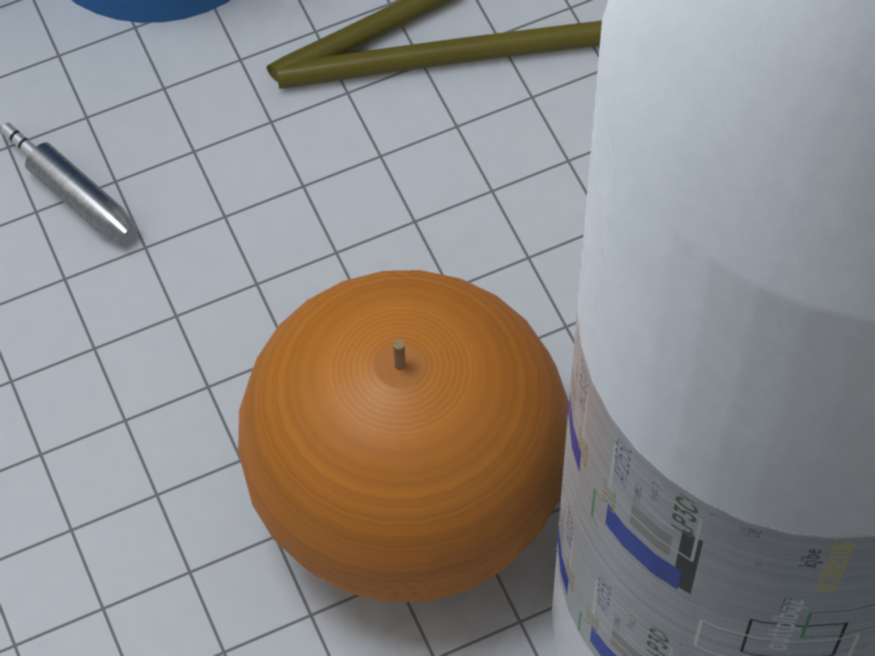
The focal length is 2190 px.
Input: is the plug near (74, 188) nearer to camera compared to the spot at pixel (481, 523)
(a) Yes (b) No
Output: b
Input: Find the distance between the spot at pixel (414, 503) and the camera.
(a) 122 mm (b) 61 mm (c) 242 mm (d) 481 mm
Output: d
Input: Could you figure out which of the spot at pixel (534, 371) and the spot at pixel (317, 40) is farther away?
(a) the spot at pixel (534, 371) (b) the spot at pixel (317, 40)
Output: b
